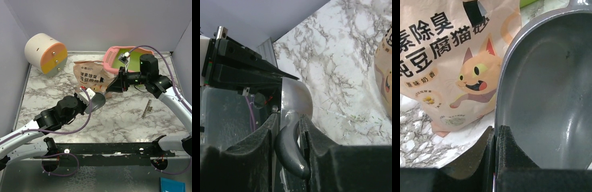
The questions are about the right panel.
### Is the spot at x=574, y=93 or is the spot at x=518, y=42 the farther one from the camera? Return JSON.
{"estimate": "spot at x=574, y=93"}

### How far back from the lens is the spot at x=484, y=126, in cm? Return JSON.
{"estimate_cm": 40.9}

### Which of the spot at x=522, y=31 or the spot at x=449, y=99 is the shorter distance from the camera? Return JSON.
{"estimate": "spot at x=522, y=31"}

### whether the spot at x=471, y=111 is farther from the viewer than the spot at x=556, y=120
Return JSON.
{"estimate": true}

